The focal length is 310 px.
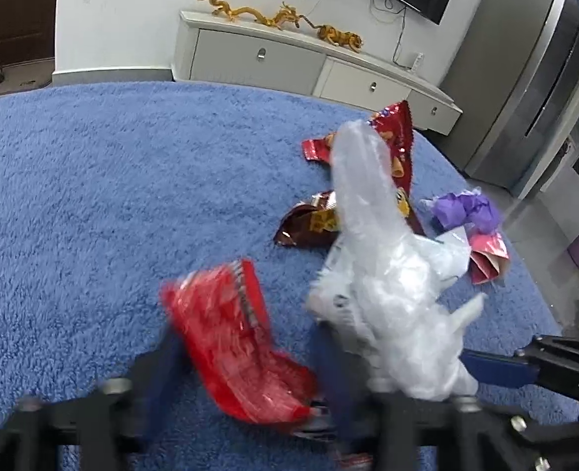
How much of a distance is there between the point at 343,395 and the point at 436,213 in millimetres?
203

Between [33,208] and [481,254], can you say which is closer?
[33,208]

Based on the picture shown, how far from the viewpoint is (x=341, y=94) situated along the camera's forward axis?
1.428 meters

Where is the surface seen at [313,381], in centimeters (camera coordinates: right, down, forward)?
(1.0, 5.4, 10.5)

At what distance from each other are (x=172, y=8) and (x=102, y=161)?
1.354 m

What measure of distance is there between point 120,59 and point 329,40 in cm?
101.9

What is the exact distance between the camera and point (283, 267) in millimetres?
166

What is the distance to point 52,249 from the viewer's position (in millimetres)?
121

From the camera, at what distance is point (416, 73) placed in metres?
1.758

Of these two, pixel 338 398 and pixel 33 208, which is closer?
pixel 338 398

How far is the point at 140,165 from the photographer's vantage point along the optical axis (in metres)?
0.182

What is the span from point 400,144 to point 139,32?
141.0cm

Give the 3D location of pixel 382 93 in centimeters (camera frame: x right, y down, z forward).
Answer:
(53.0, -77.6, 150.0)

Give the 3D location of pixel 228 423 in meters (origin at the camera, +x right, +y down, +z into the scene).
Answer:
(-0.022, 0.074, 0.102)

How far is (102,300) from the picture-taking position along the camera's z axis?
4.56 inches

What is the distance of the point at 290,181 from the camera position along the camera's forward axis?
221 mm

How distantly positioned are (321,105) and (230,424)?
13.70 inches

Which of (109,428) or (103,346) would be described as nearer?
(109,428)

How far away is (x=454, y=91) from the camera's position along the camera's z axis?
1833mm

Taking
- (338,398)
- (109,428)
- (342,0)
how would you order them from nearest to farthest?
(109,428)
(338,398)
(342,0)

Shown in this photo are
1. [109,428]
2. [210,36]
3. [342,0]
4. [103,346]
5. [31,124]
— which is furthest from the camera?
[342,0]

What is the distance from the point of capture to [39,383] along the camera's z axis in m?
0.080

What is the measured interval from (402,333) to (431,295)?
0.020 metres
